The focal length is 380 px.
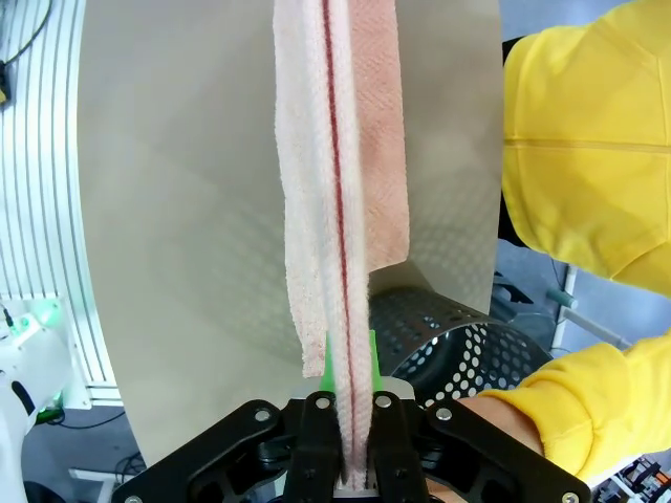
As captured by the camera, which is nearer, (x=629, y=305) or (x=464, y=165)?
(x=464, y=165)

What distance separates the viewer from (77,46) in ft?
1.51

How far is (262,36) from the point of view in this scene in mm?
412

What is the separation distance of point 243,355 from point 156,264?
0.578 ft

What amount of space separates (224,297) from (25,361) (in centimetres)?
38.9

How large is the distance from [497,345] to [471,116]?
1.060 ft

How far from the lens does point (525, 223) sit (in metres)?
0.56

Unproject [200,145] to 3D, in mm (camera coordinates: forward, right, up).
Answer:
(433, -167, 139)

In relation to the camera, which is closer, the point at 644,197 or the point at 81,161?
the point at 644,197

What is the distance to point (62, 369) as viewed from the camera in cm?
55.6

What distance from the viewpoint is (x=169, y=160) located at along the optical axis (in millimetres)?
429

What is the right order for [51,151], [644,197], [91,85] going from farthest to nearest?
1. [51,151]
2. [91,85]
3. [644,197]

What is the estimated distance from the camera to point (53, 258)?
544 millimetres

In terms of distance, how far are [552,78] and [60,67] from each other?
76.5cm

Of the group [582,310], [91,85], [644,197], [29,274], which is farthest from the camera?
[582,310]

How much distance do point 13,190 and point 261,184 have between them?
0.49m

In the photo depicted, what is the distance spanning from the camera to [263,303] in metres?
0.50

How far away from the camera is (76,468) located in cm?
148.8

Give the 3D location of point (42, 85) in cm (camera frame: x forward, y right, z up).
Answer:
(46.2, -50.8, 29.8)

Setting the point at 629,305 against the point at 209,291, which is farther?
the point at 629,305

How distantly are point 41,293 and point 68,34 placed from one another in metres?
0.47

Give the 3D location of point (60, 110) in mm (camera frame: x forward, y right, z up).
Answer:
(485, -467, 249)

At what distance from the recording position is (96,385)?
61.6cm
